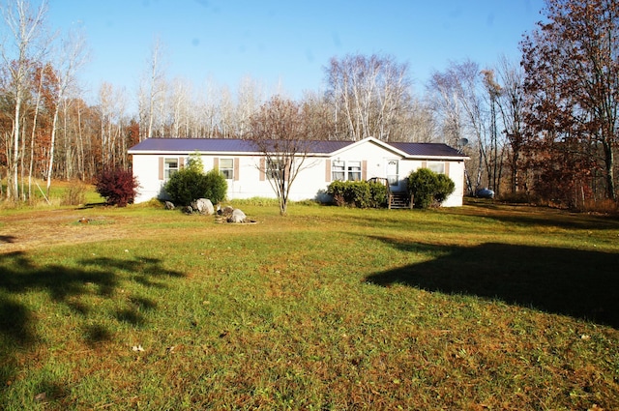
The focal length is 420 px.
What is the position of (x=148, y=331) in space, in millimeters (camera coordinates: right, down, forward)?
(-1506, 1176, 3934)

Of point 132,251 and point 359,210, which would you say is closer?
point 132,251

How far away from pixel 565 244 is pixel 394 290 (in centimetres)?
727

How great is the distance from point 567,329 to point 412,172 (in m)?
19.8

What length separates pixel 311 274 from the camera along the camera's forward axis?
639 cm

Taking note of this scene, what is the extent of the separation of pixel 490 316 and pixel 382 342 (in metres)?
1.52

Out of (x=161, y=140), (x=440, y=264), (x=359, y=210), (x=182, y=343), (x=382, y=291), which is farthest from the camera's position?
(x=161, y=140)

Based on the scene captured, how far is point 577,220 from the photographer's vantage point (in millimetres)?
17578

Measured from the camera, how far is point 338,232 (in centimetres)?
1173

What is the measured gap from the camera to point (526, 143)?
959 inches

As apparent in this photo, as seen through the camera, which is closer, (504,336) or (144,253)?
(504,336)

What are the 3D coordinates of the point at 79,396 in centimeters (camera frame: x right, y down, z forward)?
(-152, 127, 278)

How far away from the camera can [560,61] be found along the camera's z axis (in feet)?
74.4

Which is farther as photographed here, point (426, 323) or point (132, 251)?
point (132, 251)

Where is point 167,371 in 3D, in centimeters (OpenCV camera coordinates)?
(-106, 125, 316)

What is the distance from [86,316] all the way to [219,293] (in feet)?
4.92

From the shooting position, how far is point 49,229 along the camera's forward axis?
11.7m

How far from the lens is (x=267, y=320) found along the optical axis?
4289 mm

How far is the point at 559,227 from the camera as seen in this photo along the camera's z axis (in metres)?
14.9

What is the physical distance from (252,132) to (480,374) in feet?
52.1

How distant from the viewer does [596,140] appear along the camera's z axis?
2148cm

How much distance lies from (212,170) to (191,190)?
5.49 ft

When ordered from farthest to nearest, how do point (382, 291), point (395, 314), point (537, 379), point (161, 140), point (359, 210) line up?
point (161, 140), point (359, 210), point (382, 291), point (395, 314), point (537, 379)
